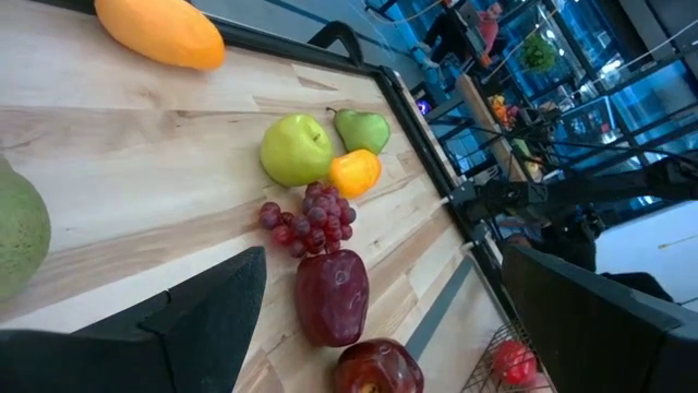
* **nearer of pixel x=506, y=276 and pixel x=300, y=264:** pixel x=506, y=276
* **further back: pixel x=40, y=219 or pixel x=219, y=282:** pixel x=40, y=219
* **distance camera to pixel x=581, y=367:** 3.0 inches
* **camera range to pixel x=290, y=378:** 11.4 inches
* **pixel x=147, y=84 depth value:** 12.3 inches
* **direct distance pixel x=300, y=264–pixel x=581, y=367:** 10.9 inches
